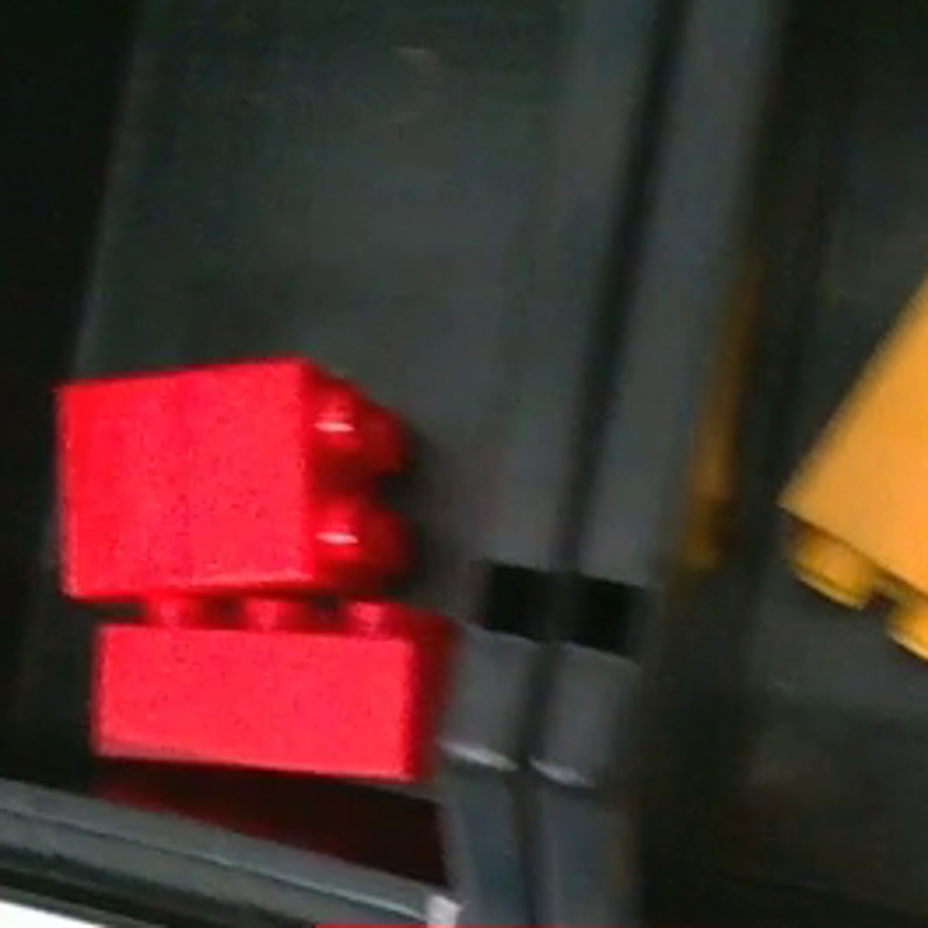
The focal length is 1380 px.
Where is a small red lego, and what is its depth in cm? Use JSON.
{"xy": [267, 681], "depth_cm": 19.2}
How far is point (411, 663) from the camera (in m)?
0.186
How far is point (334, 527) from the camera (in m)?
0.193
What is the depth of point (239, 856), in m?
0.181
